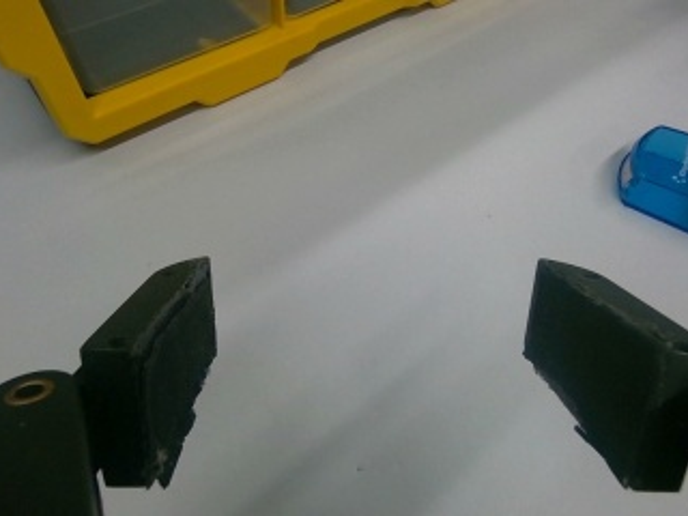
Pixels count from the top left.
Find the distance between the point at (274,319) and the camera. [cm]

20.2 cm

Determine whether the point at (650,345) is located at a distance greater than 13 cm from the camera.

no

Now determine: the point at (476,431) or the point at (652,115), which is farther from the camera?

the point at (652,115)

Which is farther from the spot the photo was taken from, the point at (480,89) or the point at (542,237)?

the point at (480,89)

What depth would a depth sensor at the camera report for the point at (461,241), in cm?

22.8 cm

